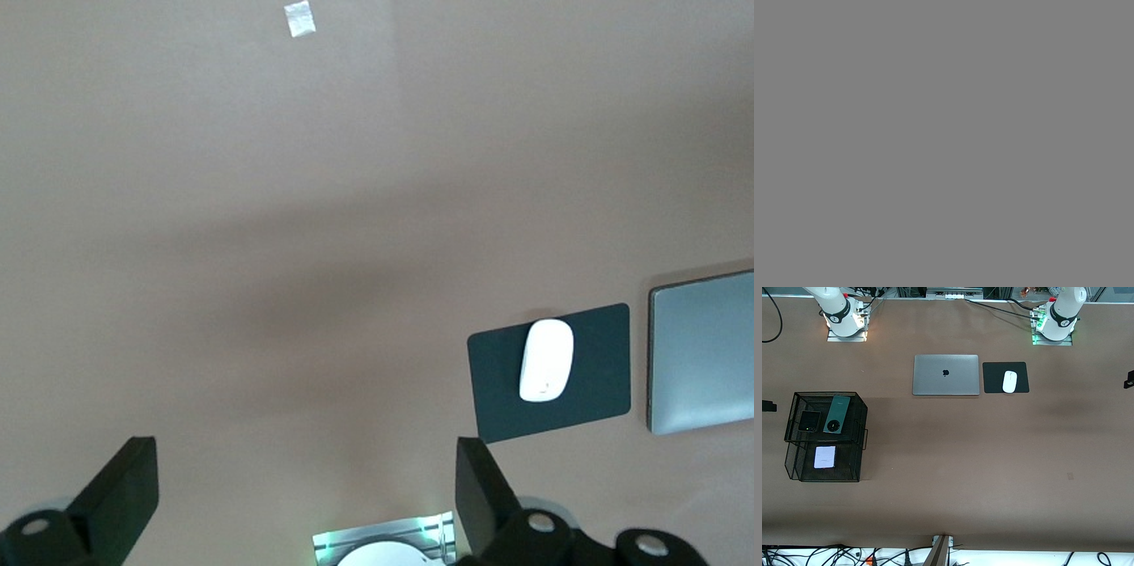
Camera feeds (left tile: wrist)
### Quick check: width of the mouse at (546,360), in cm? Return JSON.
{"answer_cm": 6.2}

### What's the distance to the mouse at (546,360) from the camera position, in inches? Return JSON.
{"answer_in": 24.3}

